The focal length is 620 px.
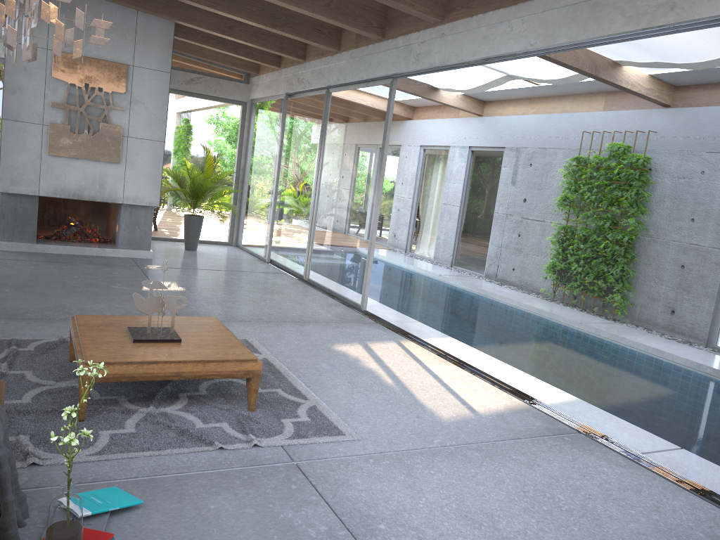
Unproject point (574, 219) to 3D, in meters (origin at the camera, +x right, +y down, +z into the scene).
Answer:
(3.45, -0.82, 10.02)

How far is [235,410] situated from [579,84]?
7.95m

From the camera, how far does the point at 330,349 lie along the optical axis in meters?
5.65

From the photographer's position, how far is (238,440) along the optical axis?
138 inches

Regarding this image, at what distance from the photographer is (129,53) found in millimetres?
8553

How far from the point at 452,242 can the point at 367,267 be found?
18.9 ft

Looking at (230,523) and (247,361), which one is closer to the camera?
(230,523)

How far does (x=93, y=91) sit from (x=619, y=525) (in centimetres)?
809

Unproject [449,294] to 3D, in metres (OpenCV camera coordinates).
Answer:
(1.42, 0.40, 9.88)

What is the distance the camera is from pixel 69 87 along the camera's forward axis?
27.2 feet

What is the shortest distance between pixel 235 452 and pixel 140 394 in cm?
95

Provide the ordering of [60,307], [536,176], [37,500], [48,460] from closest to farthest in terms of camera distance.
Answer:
[37,500] → [48,460] → [60,307] → [536,176]

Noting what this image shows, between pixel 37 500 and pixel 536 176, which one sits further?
pixel 536 176

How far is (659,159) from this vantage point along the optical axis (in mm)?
8705

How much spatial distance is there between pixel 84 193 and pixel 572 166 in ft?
24.0

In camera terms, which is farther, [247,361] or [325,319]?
[325,319]

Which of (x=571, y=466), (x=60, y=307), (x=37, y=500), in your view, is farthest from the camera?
(x=60, y=307)

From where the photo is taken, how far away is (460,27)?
576 centimetres

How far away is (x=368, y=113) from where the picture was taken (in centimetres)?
762

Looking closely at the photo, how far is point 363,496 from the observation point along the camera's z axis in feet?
10.1

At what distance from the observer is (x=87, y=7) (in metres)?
8.23

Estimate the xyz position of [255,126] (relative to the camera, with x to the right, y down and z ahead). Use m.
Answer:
(-1.88, -2.58, 11.24)

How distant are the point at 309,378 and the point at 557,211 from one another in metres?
6.60
